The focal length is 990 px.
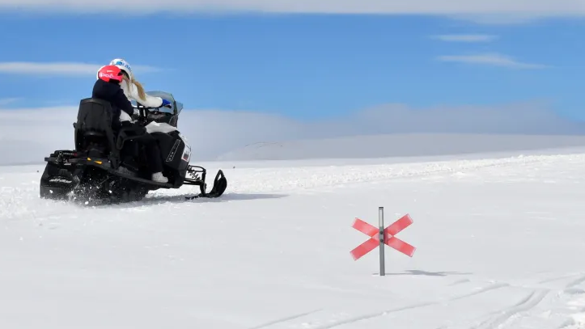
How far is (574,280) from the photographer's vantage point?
10.1 m

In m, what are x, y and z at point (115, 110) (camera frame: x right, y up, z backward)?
(-2.99, 0.92, -17.10)

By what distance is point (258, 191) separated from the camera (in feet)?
69.9

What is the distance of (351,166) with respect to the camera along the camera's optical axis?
1214 inches

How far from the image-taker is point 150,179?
59.3ft

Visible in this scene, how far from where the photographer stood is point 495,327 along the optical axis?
7.84 m

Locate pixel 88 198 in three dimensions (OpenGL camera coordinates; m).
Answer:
(-3.46, -0.58, -17.22)

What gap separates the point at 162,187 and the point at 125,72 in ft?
7.69

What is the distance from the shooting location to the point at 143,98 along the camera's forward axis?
60.0 ft

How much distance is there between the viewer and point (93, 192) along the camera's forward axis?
1719 centimetres

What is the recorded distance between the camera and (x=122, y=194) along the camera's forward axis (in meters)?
17.8

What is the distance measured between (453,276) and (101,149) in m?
8.18

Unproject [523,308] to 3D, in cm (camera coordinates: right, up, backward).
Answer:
(205, -128, -863)

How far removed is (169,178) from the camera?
18.4 m

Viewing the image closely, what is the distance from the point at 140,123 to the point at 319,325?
10.7m

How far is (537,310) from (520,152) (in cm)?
3828
